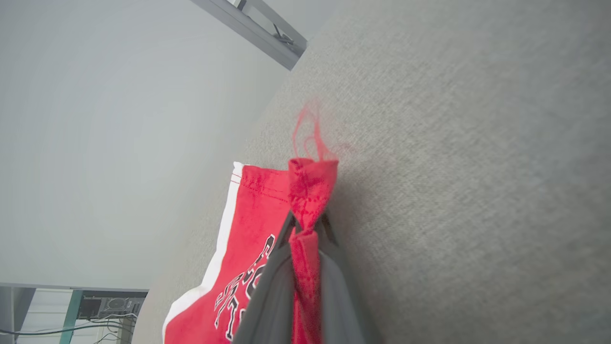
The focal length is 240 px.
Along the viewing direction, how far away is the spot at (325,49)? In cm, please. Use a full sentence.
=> The scene depth at the spot at (325,49) is 19.1 centimeters.
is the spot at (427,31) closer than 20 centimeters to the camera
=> yes
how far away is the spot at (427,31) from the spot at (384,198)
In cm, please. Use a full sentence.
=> The spot at (384,198) and the spot at (427,31) sit about 8.6 centimeters from each other.
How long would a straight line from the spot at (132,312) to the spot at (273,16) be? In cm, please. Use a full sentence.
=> The 3D distance between the spot at (132,312) and the spot at (273,16) comes to 154.9 centimeters.
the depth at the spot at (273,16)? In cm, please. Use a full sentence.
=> The camera is separated from the spot at (273,16) by 44.1 centimeters.
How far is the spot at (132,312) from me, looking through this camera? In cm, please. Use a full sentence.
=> The spot at (132,312) appears at a camera distance of 125.0 centimeters.
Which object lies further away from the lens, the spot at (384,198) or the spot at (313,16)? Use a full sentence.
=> Between the spot at (384,198) and the spot at (313,16), the greater distance from the camera belongs to the spot at (313,16).
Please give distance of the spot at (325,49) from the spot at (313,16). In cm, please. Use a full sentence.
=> distance from the spot at (325,49) to the spot at (313,16) is roughly 34.9 centimeters
